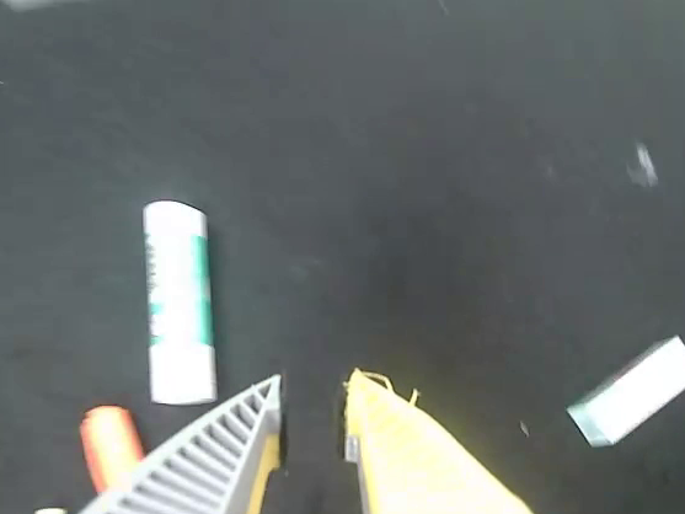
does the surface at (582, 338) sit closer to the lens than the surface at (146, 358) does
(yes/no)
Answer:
No.
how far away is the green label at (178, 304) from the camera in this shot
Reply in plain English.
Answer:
The green label at (178, 304) sits about 8.3 inches away.
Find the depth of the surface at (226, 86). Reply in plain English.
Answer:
10.1 inches.
